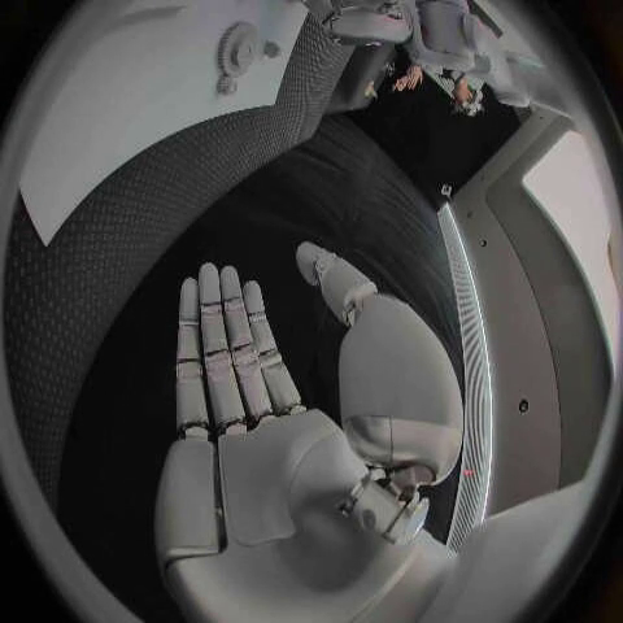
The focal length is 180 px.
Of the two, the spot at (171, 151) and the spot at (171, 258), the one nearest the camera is the spot at (171, 151).
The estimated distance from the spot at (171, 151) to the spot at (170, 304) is 0.176 m.
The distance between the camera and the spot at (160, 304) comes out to 0.213 m.
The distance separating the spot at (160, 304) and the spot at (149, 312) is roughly 0.019 m.
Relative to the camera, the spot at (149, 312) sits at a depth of 0.201 m.
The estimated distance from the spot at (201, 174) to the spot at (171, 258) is 0.121 m.
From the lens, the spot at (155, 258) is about 0.210 m away.
